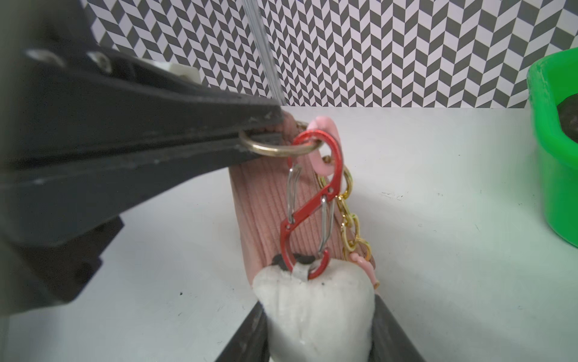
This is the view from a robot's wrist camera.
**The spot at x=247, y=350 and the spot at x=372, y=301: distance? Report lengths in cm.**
4.6 centimeters.

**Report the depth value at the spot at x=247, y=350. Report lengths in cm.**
6.5 centimeters.

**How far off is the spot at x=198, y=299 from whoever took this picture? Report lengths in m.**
0.227 meters.

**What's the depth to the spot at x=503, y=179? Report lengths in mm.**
246 millimeters.

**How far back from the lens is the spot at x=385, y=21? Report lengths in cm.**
40.7 centimeters.

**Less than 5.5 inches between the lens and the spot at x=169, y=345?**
No.

